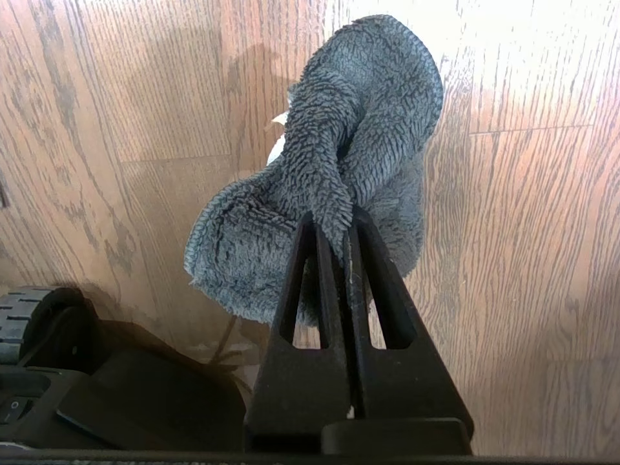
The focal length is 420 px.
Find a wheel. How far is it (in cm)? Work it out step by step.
Pixel: (25, 309)
Edges: (0, 297), (37, 340)
Apparent size = √((37 − 0)² + (340 − 297)²) = 57 px
Actual size ≈ 6.3 cm
Depth = focal length × actual size ÷ apparent size = 420 × 6.3 ÷ 57 = 46.4 cm
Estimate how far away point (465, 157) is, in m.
0.45
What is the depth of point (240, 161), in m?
0.46
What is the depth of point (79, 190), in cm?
48.3
